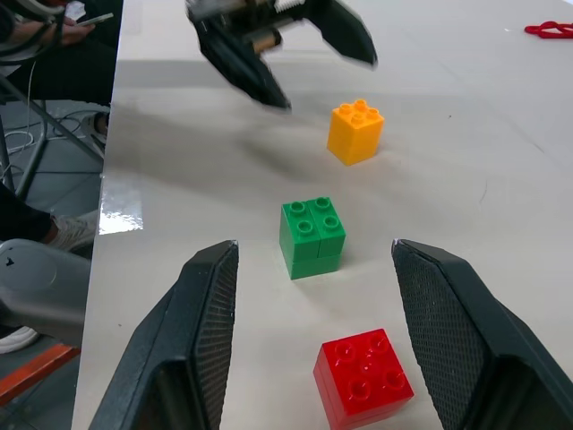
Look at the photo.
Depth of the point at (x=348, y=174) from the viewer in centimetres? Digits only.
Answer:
28.2
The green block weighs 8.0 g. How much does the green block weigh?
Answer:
8.0 g
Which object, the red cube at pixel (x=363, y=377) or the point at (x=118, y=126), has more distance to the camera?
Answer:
point at (x=118, y=126)
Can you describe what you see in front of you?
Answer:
I'm looking down at a pale tabletop with a few brightly coloured toy building blocks spread across it, and my own dark gripper fingers reach in from the bottom of the view. Another dark gripper hangs over the far part of the table. Off to the left, beyond the table edge, there are people's legs and shoes, along with some cables on the floor.
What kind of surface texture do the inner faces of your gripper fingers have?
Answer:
Fine ridges or a grid-like texture
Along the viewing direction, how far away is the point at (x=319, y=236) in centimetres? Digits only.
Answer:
19.4
